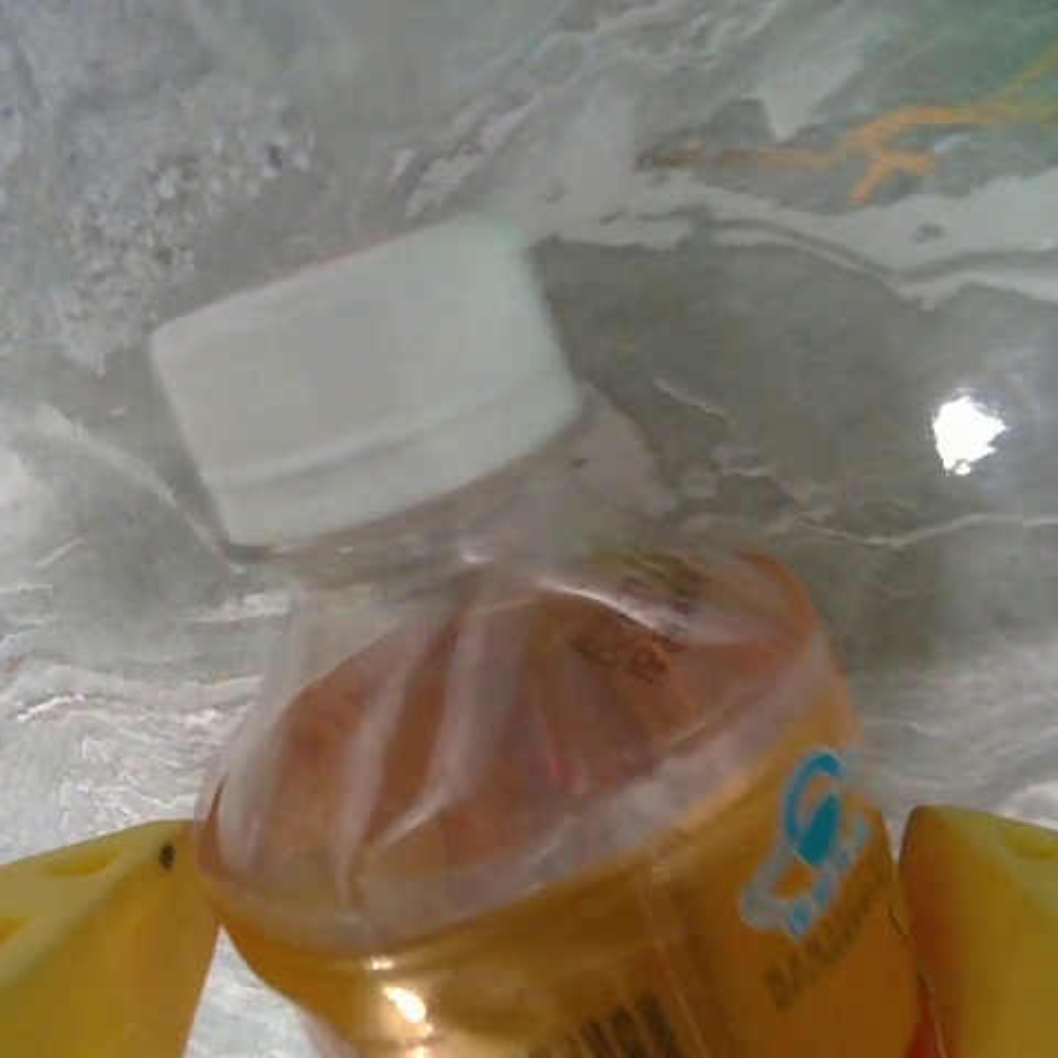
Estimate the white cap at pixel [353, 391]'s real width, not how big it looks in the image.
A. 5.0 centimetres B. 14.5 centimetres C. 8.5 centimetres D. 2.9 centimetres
D.
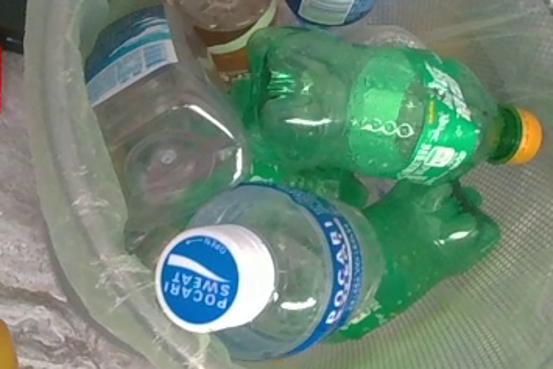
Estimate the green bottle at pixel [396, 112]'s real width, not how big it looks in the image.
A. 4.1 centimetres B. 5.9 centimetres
B.
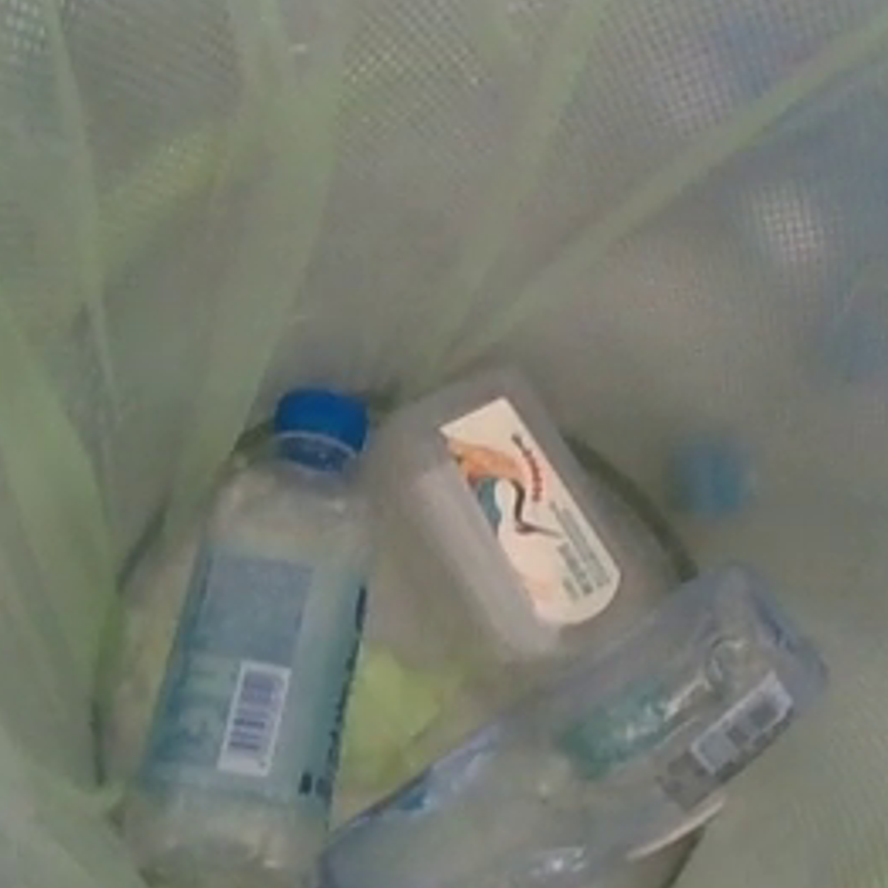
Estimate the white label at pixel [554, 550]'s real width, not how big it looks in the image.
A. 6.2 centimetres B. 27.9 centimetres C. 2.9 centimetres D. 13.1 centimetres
C.
